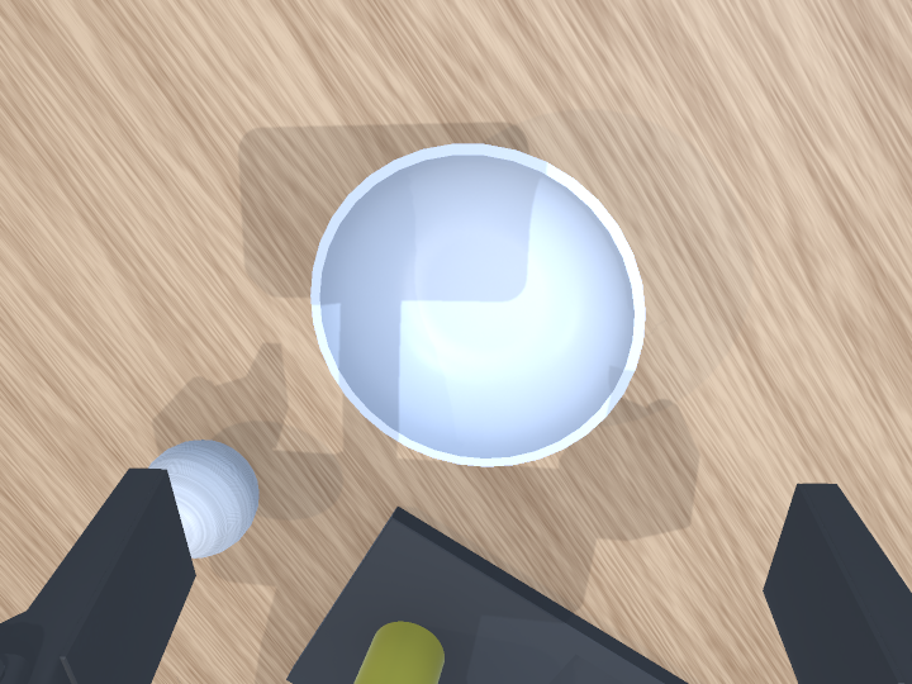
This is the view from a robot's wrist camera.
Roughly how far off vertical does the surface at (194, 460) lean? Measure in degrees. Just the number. 16
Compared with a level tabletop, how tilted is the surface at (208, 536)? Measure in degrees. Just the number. 38
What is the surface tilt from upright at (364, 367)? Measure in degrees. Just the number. 28
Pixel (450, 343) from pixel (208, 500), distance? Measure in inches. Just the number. 3.9
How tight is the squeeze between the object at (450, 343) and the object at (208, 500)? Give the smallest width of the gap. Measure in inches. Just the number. 2.4
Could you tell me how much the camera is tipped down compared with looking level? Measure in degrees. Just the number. 66
